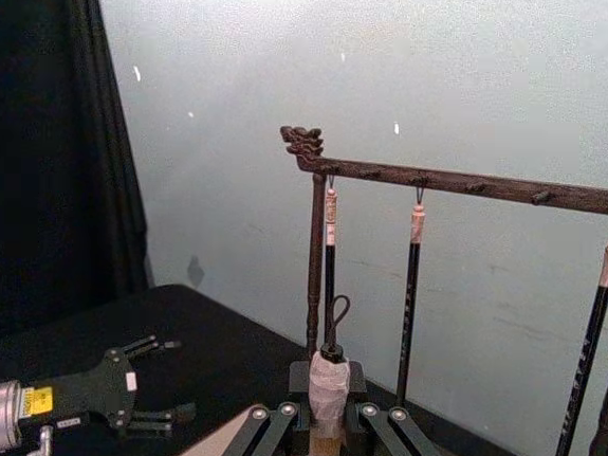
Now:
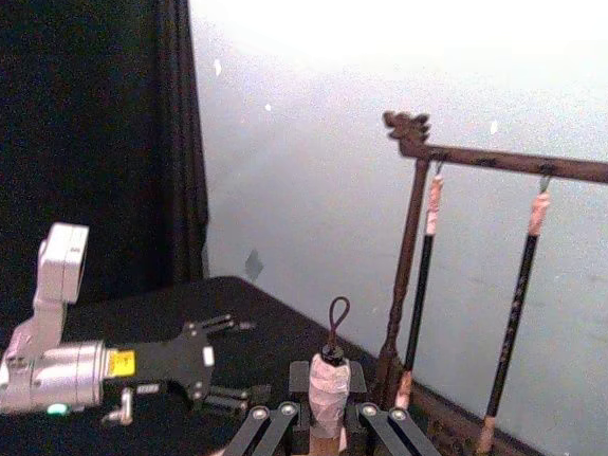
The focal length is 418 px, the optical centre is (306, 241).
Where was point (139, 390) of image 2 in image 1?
[59, 426]
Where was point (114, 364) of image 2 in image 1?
[30, 403]
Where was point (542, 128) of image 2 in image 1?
[438, 130]
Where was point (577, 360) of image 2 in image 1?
[486, 342]
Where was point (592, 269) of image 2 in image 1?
[491, 259]
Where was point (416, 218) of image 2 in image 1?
[319, 228]
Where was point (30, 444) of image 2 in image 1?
out of view
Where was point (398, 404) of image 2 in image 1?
hidden
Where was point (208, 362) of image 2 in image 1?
[131, 387]
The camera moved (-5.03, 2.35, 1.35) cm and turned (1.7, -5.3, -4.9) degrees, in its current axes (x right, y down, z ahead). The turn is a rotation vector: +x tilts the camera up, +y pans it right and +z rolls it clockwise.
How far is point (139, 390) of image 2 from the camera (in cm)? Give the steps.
In image 1: (59, 426)
Lens distortion: small
Corrected for the turn = (59, 426) rotated by (-1.7, 5.3, 4.9) degrees = (91, 412)
Disparity in x = 91 - 139 = -48 px
Pixels from centre = 91 - 306 = -215 px
Depth = (focal length · move right - pixels from centre · move ahead) / disparity = (418 · (-5.03) - (-215) · 1.35) / (-48) = (-2102.54 - (-290.25)) / (-48) = -1812.29 / (-48) = 37.8 cm
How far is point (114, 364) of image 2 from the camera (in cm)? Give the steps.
In image 1: (30, 403)
Lens distortion: small
Corrected for the turn = (30, 403) rotated by (-1.7, 5.3, 4.9) degrees = (67, 386)
Disparity in x = 67 - 114 = -47 px
Pixels from centre = 67 - 306 = -239 px
Depth = (focal length · move right - pixels from centre · move ahead) / disparity = (418 · (-5.03) - (-239) · 1.35) / (-47) = (-2102.54 - (-322.65)) / (-47) = -1779.89 / (-47) = 37.9 cm
